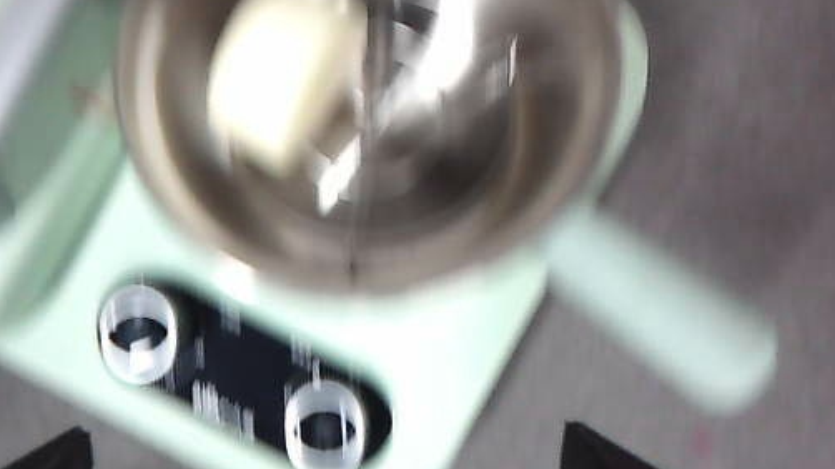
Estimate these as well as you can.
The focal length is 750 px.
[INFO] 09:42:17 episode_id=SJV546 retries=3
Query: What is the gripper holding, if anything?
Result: The gripper doesn't appear to be holding anything.
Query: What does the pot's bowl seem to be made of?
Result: Metal
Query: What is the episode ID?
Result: SJV546
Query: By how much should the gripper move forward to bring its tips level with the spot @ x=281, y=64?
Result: 14.5 cm
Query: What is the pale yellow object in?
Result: A shiny metal pot
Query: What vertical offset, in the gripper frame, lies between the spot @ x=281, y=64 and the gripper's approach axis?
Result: up 4.7 cm
